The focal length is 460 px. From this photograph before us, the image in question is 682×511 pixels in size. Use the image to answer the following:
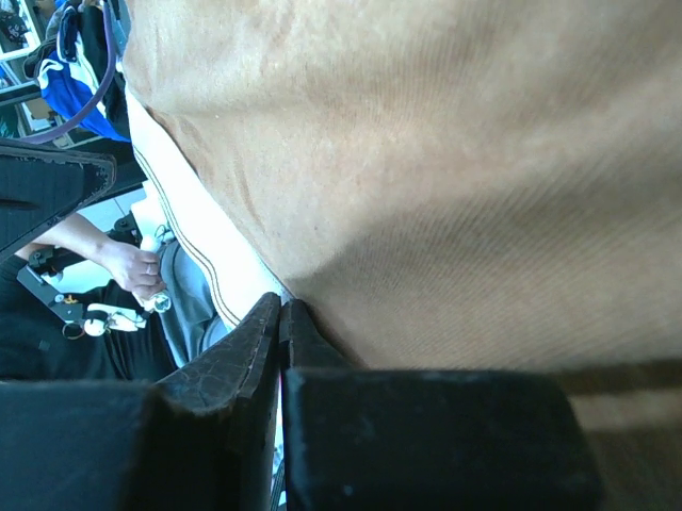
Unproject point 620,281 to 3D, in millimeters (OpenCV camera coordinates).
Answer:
(39, 4, 68)

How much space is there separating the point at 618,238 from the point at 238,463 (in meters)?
0.06

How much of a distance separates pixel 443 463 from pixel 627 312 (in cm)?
5.0

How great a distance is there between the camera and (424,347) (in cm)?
9.9

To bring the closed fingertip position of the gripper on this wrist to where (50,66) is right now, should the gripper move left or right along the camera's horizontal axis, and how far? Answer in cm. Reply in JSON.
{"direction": "left", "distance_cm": 47.5}

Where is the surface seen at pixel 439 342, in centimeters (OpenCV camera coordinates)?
(2.0, 1.8, 9.5)

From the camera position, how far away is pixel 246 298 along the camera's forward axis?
0.17m

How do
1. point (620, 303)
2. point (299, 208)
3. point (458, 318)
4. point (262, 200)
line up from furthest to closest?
1. point (262, 200)
2. point (299, 208)
3. point (458, 318)
4. point (620, 303)

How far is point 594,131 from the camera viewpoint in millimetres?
65

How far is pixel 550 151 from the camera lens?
0.228ft

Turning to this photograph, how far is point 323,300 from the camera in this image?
12.9cm

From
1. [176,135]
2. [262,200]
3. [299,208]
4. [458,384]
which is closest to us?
[458,384]

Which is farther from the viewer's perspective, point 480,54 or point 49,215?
point 49,215

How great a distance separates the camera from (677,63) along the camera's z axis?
0.06 meters

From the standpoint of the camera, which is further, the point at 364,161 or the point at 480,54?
the point at 364,161

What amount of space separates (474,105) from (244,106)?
0.08m

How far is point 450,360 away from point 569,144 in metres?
0.05

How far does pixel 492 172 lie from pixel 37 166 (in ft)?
0.61

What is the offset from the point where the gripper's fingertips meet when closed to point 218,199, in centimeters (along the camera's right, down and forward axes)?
(-2.7, -3.8, 2.3)

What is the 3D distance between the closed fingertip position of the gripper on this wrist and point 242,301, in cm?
3.2

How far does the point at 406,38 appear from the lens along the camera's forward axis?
7.9cm

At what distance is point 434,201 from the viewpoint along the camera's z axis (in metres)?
0.09

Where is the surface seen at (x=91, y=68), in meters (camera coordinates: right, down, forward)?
(-0.402, -0.302, 0.695)

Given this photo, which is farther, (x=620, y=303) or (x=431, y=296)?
(x=431, y=296)

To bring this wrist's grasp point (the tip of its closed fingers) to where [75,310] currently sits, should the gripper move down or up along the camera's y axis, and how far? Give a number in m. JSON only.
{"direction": "down", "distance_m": 0.092}

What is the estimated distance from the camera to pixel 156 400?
0.04m
